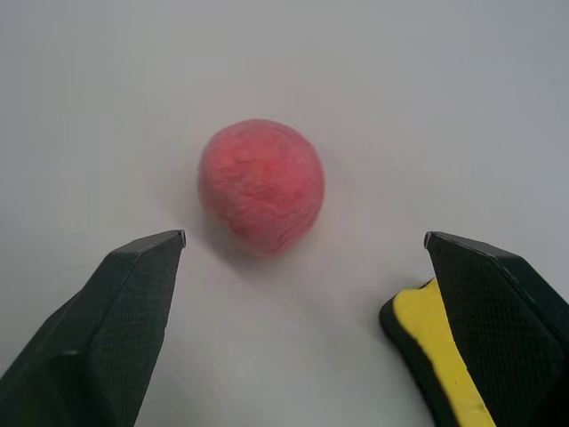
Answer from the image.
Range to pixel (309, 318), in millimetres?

Around 186 millimetres

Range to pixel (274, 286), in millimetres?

Around 189 millimetres

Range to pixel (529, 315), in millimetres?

Around 61 millimetres

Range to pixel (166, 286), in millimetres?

Around 89 millimetres

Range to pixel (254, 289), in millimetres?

Around 187 millimetres

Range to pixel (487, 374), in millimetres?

Around 72 millimetres

